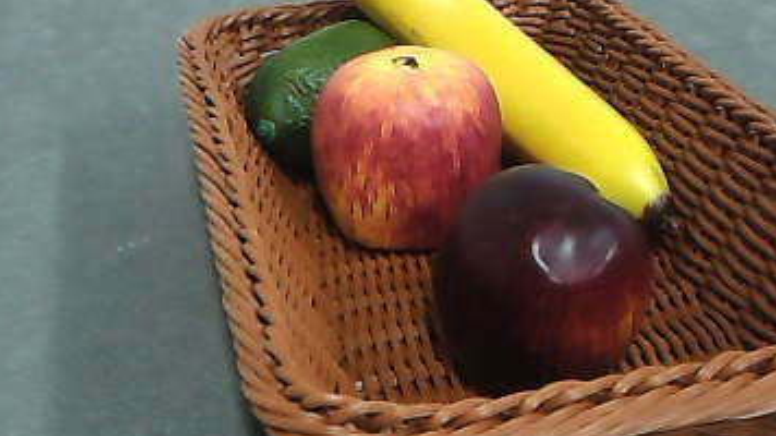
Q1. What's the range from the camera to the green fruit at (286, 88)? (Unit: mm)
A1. Approx. 394 mm

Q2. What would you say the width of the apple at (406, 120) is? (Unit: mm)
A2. Approx. 67 mm

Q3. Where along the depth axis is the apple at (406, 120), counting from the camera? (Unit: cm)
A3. Approx. 33.2 cm

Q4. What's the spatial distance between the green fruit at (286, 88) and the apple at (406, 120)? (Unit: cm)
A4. Approx. 7.9 cm

